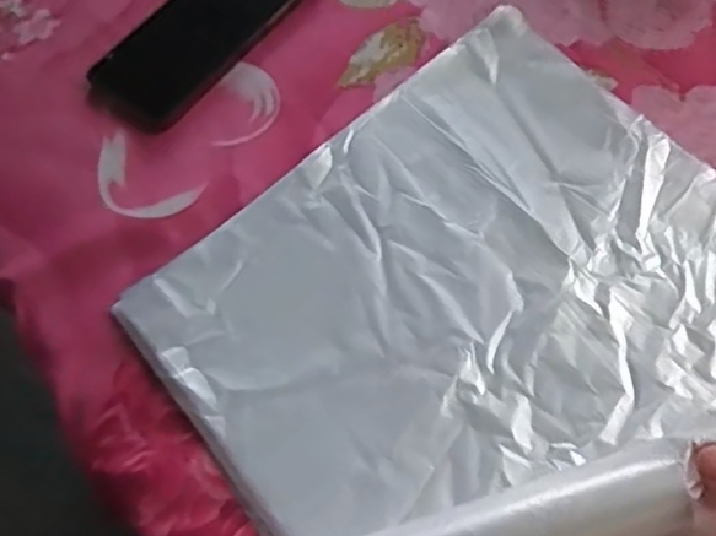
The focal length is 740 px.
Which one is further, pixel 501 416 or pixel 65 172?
pixel 65 172

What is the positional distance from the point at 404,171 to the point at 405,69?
84 mm

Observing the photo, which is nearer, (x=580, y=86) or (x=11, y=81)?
(x=580, y=86)

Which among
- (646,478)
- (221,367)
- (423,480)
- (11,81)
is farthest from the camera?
(11,81)

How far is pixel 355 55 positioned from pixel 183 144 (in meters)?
0.128

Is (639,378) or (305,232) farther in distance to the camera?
(305,232)

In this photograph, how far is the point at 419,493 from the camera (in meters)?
0.370

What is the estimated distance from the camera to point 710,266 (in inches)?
15.59

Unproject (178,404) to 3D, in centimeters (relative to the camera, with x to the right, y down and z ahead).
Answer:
(-9.3, 7.0, 40.6)

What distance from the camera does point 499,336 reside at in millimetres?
396

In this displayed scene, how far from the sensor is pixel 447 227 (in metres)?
0.429

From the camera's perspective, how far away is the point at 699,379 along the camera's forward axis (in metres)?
0.372

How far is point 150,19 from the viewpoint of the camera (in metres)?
0.529

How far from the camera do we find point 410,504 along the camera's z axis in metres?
0.368

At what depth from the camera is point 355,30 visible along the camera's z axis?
506 millimetres

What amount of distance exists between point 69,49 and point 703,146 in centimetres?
43.4

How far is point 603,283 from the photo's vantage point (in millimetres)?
399

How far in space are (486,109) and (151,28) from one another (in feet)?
0.797

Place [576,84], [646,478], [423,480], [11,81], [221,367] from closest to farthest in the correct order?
[646,478] < [423,480] < [221,367] < [576,84] < [11,81]

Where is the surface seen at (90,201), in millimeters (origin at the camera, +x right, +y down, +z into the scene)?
(-163, -42, 470)

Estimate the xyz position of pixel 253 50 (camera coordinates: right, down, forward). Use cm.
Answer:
(-7.1, -15.1, 51.0)

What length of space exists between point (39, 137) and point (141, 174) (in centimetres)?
8.3

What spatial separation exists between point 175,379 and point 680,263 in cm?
28.3
